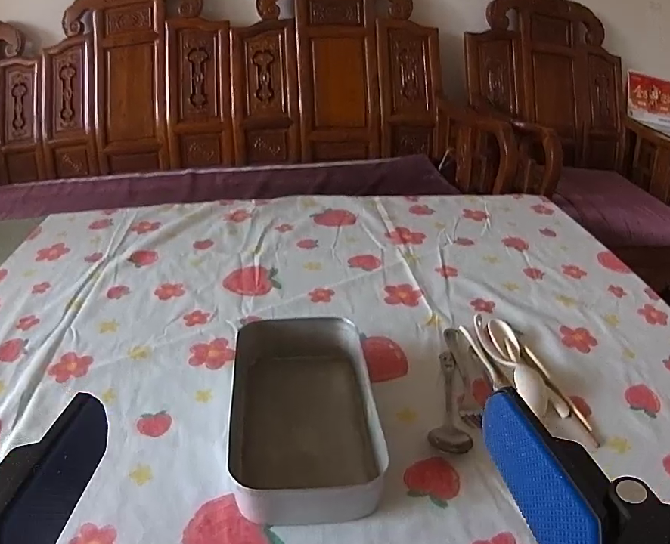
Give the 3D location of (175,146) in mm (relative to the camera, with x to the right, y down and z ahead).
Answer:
(-524, -419, 1442)

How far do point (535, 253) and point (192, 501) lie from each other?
64.2 centimetres

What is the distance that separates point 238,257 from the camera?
0.702 meters

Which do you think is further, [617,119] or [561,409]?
[617,119]

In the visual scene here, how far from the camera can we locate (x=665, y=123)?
1512 millimetres

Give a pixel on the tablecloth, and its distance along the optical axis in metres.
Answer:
(296, 270), 0.670 metres

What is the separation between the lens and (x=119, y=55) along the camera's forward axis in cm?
133.3

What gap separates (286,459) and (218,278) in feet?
1.076

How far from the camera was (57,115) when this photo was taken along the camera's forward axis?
1.365 m

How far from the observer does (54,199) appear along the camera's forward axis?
4.066 ft

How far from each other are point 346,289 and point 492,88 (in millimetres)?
1214

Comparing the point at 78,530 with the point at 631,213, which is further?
the point at 631,213

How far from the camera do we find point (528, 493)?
3.46 inches

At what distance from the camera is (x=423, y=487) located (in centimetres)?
36.2

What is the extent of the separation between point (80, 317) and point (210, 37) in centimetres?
116.5

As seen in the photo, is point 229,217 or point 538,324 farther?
point 229,217

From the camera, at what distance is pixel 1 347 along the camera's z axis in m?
0.483

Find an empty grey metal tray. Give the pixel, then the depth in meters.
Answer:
(308, 415), 0.432 meters

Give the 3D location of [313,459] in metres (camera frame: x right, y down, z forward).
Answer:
(-0.017, 0.166, 0.387)
